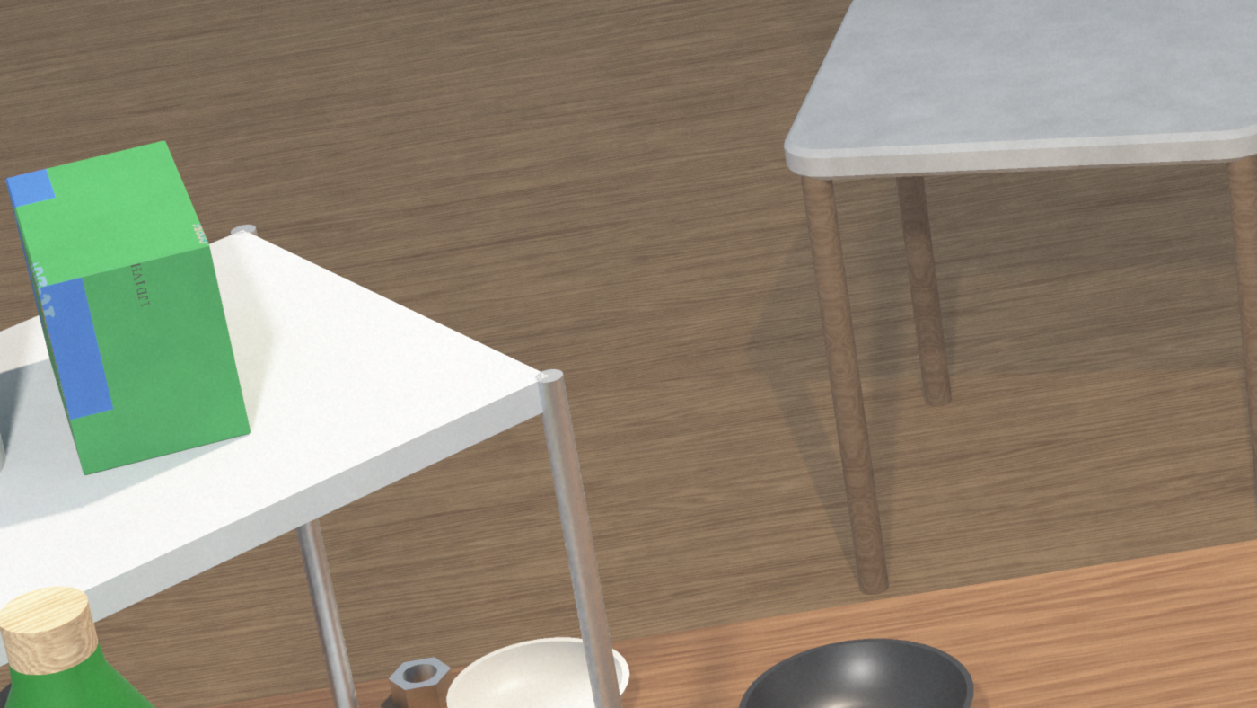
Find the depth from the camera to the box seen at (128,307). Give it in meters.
1.36 metres
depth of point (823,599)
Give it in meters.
3.48 metres
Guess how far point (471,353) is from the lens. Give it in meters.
1.43 metres
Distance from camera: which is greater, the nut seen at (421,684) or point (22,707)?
The nut seen at (421,684)
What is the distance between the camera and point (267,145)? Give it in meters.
4.75 metres
